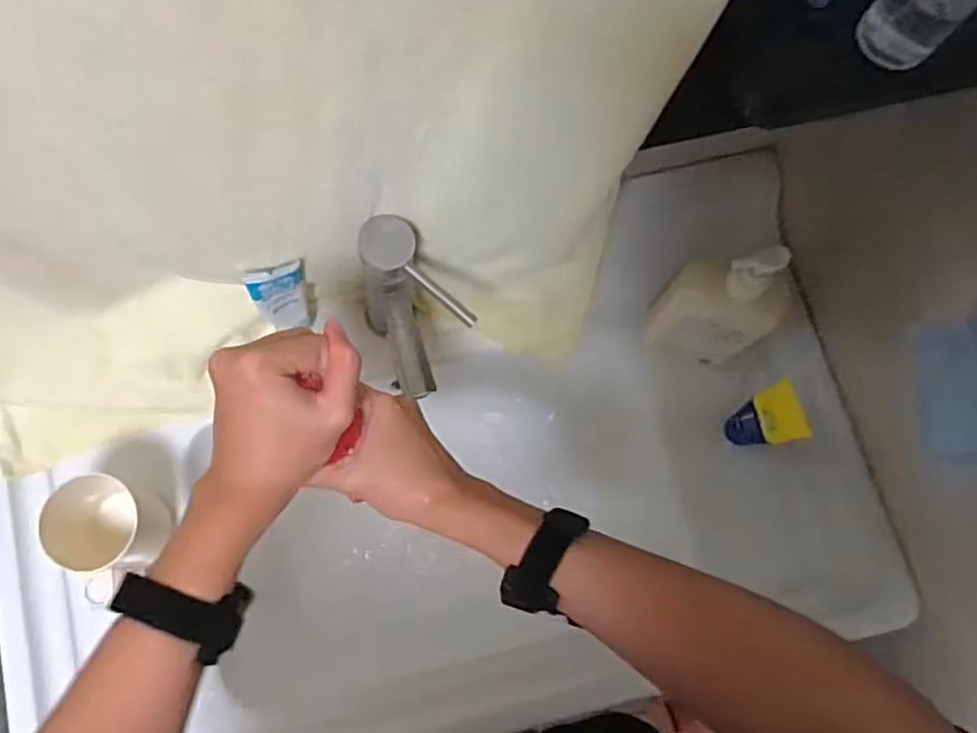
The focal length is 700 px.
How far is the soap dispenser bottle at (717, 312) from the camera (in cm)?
62.1
